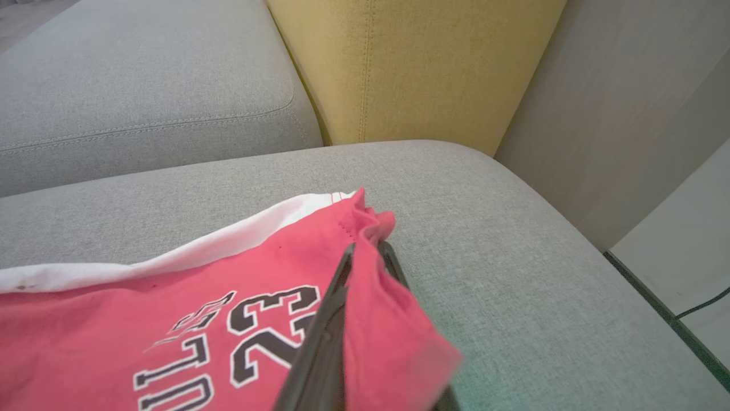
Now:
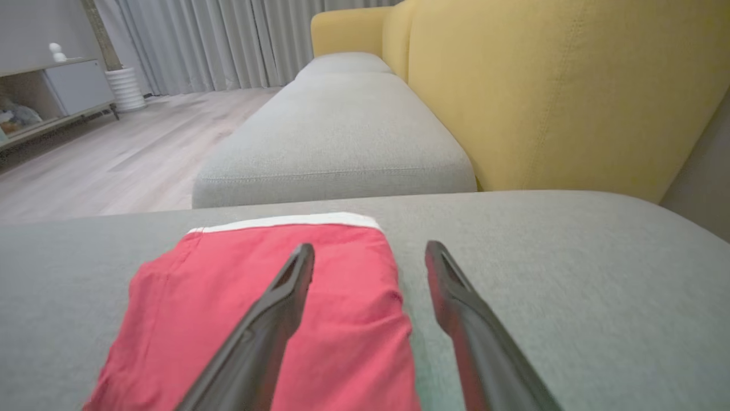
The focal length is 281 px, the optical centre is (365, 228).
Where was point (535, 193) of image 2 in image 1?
[346, 151]
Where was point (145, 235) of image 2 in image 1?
out of view
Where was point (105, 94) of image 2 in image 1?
out of view
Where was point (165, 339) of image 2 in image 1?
out of view
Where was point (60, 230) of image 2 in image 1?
out of view
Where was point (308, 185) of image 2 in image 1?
[67, 155]
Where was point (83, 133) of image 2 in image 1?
out of view
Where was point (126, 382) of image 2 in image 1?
out of view
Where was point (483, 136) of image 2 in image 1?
[318, 69]
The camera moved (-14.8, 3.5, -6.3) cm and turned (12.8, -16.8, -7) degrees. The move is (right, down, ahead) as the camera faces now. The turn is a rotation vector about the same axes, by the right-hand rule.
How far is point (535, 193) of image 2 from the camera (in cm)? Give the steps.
Same point in image 1: (346, 151)
Lens distortion: small
Corrected for the turn = (346, 151) rotated by (-12.8, 16.8, 7) degrees = (435, 218)
Shift in x = 435 - 535 = -100 px
Pixels from centre = 435 - 365 = 70 px
Depth = (focal length * move right - pixels from centre * move ahead) / shift = (281 * (-14.8) - 70 * (-6.3)) / (-100) = (-4158.8 - (-441)) / (-100) = -3717.8 / (-100) = 37.2 cm
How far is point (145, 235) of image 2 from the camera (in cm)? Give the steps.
Same point in image 1: out of view, so can't triangulate
Depth ~ 29.7 cm
